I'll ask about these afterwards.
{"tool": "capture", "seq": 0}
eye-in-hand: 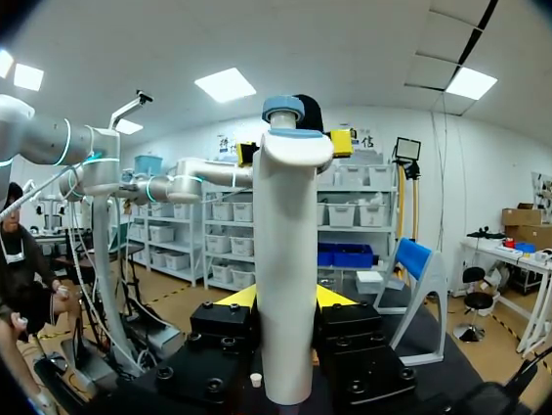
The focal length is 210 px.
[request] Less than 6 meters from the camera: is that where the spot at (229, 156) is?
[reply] Yep
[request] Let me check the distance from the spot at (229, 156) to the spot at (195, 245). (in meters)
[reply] They're about 1.47 meters apart.
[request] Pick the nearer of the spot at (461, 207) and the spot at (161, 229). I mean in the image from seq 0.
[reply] It looks like the spot at (461, 207) is nearer.
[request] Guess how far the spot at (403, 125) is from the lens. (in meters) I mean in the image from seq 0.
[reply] About 2.33 meters.
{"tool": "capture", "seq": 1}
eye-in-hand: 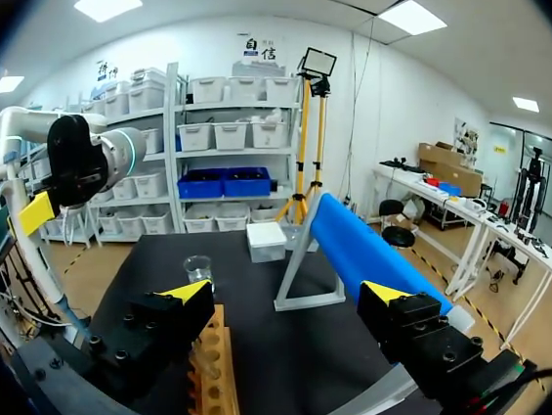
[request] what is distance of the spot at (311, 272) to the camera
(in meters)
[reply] Estimated at 0.54 meters.
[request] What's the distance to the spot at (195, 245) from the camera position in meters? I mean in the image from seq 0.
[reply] 2.92 meters from the camera.
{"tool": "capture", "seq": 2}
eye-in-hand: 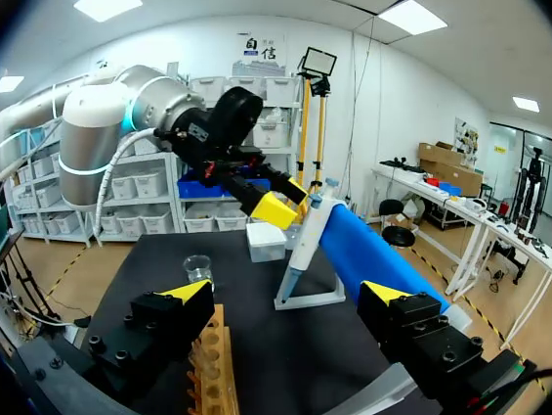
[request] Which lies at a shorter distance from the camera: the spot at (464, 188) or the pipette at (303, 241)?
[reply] Pretty sure it's the pipette at (303, 241).
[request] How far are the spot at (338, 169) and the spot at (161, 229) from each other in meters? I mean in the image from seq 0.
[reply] Close to 2.80 meters.
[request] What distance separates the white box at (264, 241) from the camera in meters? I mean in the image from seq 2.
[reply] 0.57 meters.
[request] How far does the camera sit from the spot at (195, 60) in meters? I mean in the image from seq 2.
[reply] Somewhere near 1.76 meters.
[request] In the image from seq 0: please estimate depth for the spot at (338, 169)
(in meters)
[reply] Estimated at 2.25 meters.
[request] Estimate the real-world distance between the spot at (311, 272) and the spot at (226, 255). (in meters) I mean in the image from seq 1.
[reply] About 0.26 meters apart.
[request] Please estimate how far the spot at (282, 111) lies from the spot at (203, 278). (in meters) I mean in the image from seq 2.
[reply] About 2.03 meters.
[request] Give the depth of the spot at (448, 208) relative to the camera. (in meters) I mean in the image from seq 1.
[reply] That's 1.25 meters.
